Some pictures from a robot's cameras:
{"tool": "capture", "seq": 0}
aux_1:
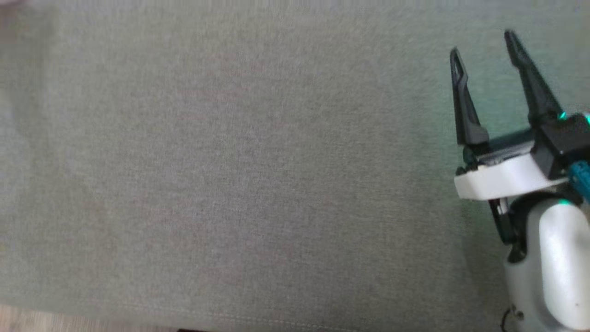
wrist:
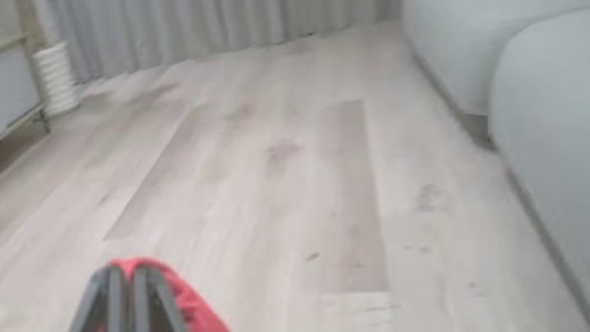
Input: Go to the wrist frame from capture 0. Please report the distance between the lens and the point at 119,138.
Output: 2.37m.
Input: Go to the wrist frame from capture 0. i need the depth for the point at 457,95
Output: 1.70m.
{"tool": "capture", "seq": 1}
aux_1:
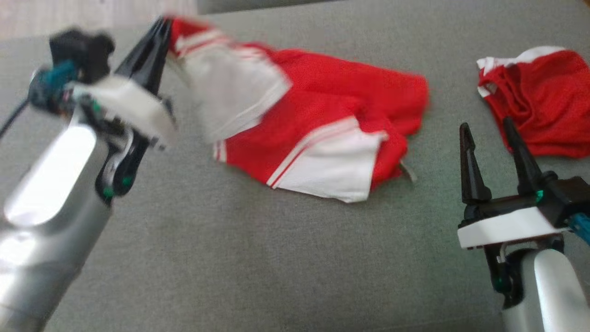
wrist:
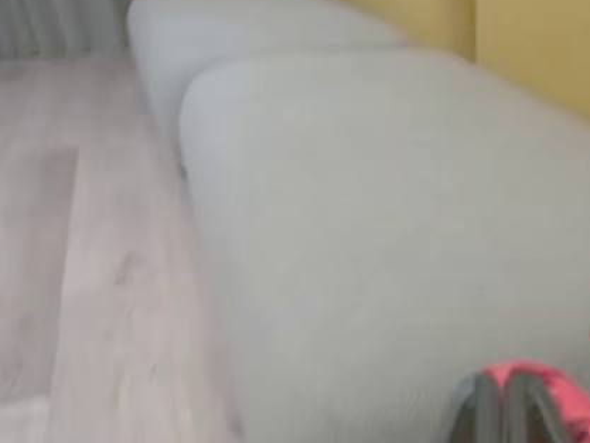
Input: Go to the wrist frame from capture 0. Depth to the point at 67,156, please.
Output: 2.26m.
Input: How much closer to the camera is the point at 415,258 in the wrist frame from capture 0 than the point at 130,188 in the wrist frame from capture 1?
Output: 0.63m.
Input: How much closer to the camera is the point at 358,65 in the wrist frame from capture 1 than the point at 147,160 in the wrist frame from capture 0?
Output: 0.76m.
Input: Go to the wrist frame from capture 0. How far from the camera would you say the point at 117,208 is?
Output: 1.69m.
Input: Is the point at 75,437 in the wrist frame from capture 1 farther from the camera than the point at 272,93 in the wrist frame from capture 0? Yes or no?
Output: No.
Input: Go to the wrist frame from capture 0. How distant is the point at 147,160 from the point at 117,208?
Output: 0.38m.
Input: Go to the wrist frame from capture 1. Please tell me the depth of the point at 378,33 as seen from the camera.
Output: 1.64m.
